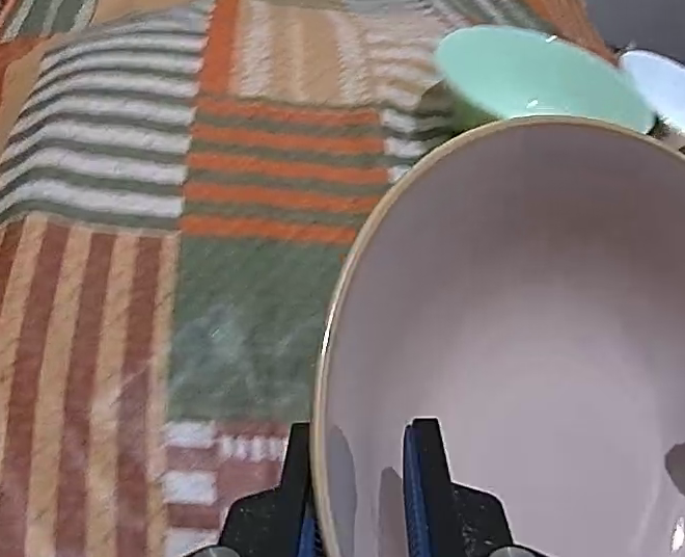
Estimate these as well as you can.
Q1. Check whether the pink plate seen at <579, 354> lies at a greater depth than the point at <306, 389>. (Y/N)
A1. N

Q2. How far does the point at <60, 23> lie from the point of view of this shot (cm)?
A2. 50.2

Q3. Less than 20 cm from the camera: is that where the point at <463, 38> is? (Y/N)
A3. N

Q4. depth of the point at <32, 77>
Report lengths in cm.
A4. 39.3

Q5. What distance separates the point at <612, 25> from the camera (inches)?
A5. 74.9

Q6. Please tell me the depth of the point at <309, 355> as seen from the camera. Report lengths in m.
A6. 0.285

